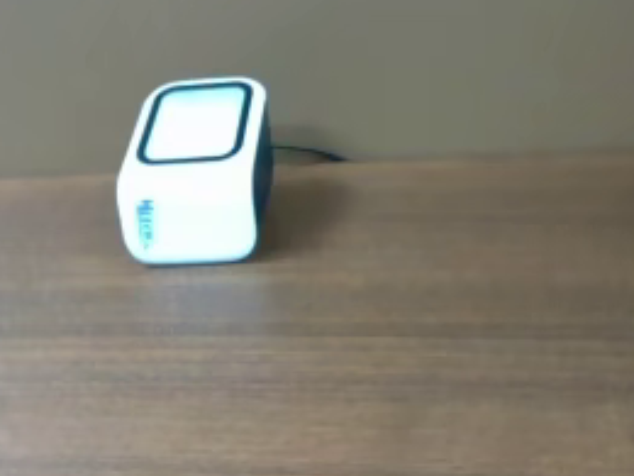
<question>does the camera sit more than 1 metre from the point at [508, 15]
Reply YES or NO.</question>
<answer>NO</answer>
